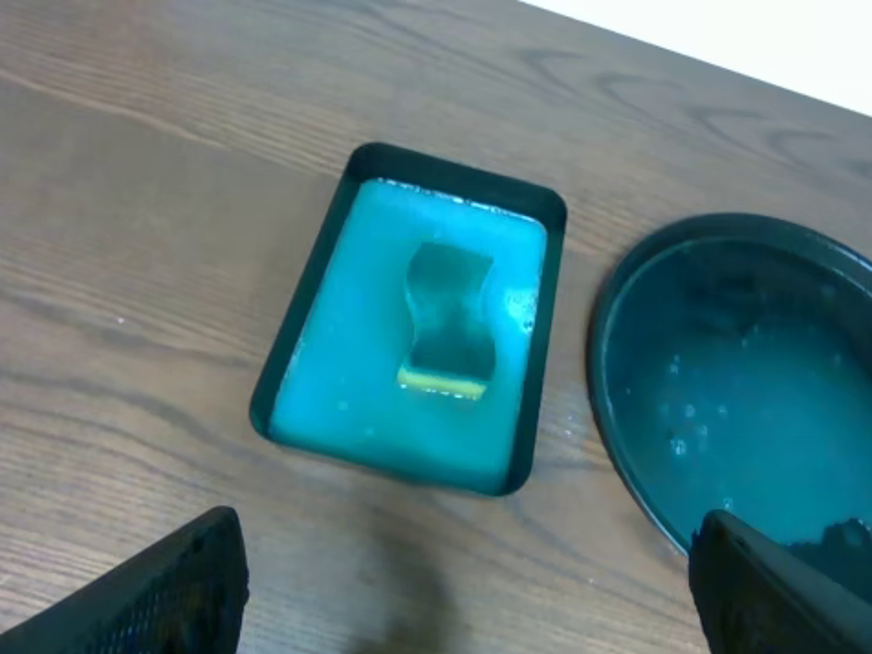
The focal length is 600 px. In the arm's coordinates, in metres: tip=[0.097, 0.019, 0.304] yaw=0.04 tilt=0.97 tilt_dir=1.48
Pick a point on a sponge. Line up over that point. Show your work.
Sponge: at (447, 367)
Going straight down, the gripper lands at: (373, 627)
Offset right in the picture ≈ 0.038 m
Offset up in the picture ≈ 0.167 m
Picture right, in the arm's axes = (cos(yaw), sin(yaw)) = (cos(0.04), sin(0.04)) = (0.999, 0.040)
Picture up, in the arm's axes = (-sin(yaw), cos(yaw)) = (-0.040, 0.999)
Move = offset right * picture right + offset up * picture up = 0.038 * (0.999, 0.040) + 0.167 * (-0.040, 0.999) = (0.031, 0.168) m
New position = tip + move = (0.097, 0.019) + (0.031, 0.168) = (0.128, 0.187) m
Distance to move = sqrt(0.031^2 + 0.168^2) = 0.171 m
Lined up to begin with (within 0.02 m)? 0.171 >= 0.02, so no
